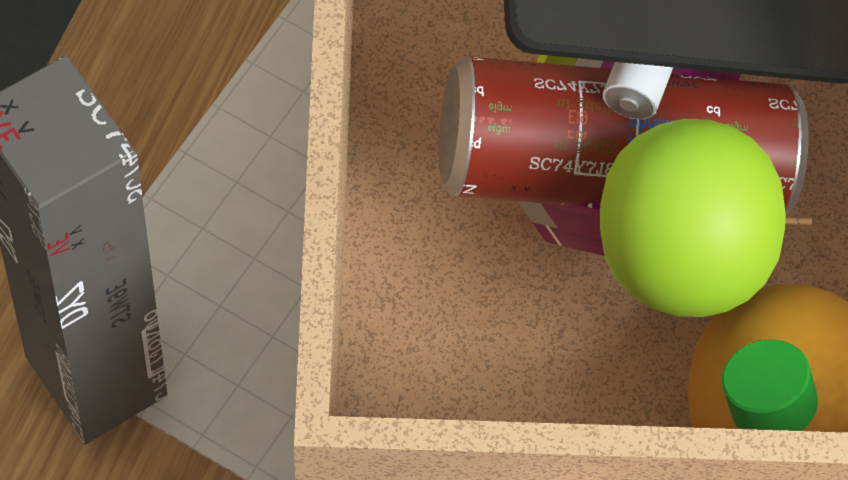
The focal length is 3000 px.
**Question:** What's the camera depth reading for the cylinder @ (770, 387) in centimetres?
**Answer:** 106.5 cm

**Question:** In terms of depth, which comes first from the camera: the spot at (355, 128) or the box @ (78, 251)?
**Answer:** The box @ (78, 251)

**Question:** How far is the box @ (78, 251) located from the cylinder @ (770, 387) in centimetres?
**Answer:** 24.9 cm

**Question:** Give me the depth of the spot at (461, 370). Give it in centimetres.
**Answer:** 117.7 cm

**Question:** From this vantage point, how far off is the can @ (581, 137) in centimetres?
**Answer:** 111.7 cm

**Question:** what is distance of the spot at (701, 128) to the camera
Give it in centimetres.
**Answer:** 107.8 cm

